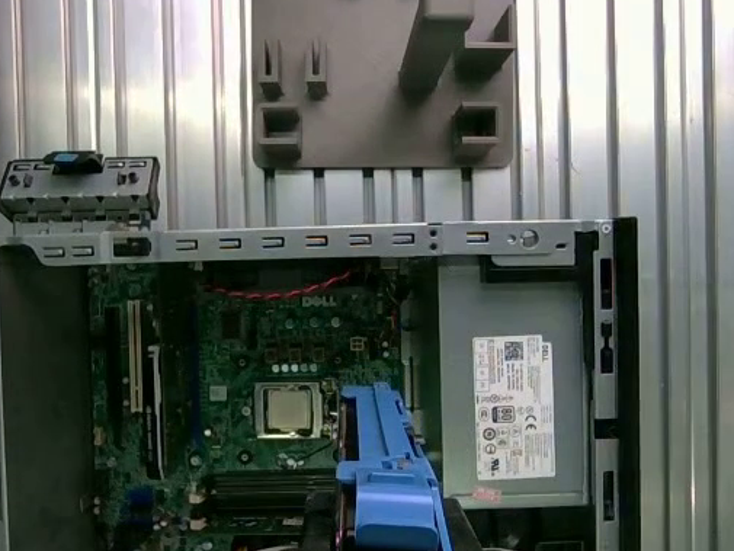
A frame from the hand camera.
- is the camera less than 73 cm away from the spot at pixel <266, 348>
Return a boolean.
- True
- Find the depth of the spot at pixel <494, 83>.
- 46.1 cm.
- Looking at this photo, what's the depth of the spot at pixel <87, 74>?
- 45.9 cm.
